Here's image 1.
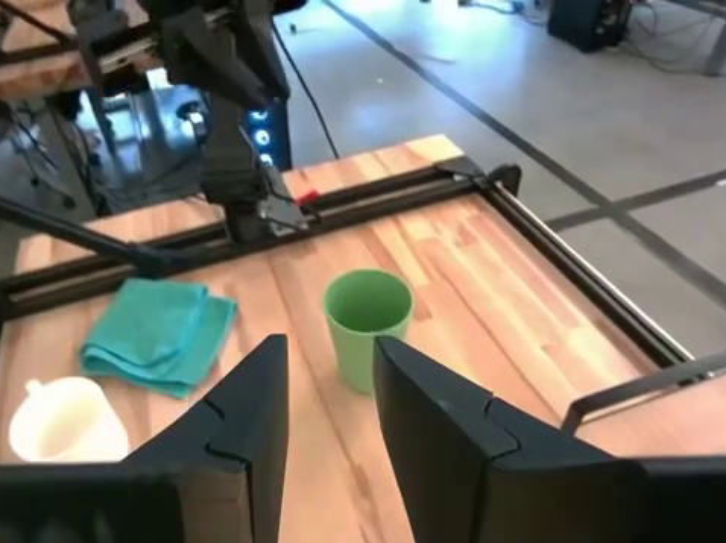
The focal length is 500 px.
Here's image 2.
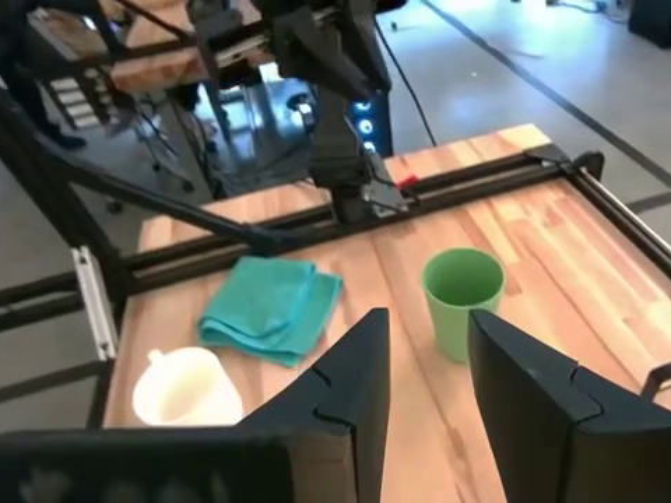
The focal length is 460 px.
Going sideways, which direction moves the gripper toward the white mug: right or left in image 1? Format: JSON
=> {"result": "left"}
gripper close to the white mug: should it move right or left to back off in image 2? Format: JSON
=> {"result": "right"}
